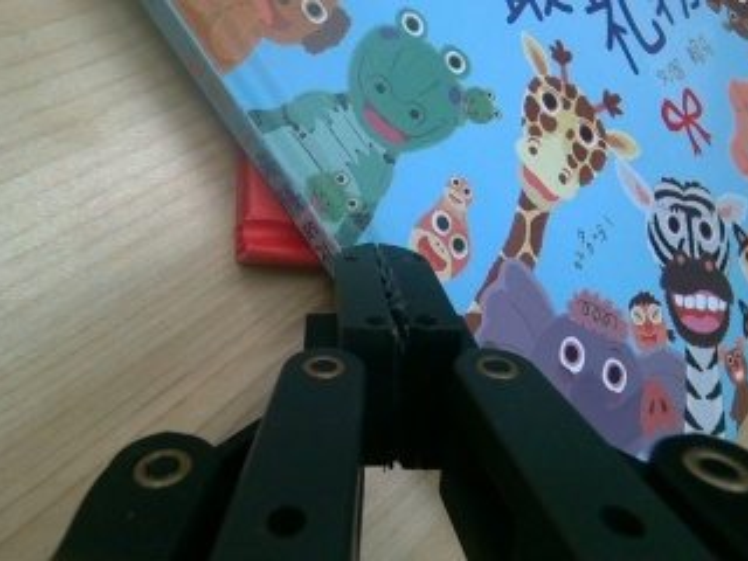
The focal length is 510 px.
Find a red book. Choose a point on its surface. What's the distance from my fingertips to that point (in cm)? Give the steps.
Where the fingertips would meet: at (373, 309), depth ≈ 11.2 cm
Red book: at (265, 230), depth ≈ 11.0 cm
Ahead = object depth − fingertip depth = 11.0 − 11.2 = -0.2 cm
Right of the fingertips ≈ -2.4 cm
Down from the fingertips ≈ -1.7 cm
Total distance = √(ahead² + right² + down²) = √((-0.2)² + (-2.4)² + (-1.7)²) = 2.9 cm
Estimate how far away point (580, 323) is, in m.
0.145
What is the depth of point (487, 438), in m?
0.062
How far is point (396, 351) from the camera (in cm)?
8.0
